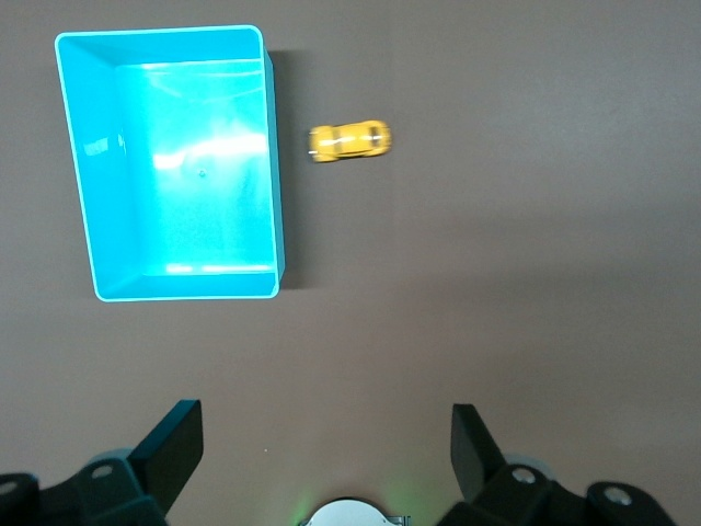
To get the empty bin near (175, 198) over to the car, would it have to go right or left in the image?
=> right
With an aperture of 4in, is the gripper too narrow for the car?
=> No
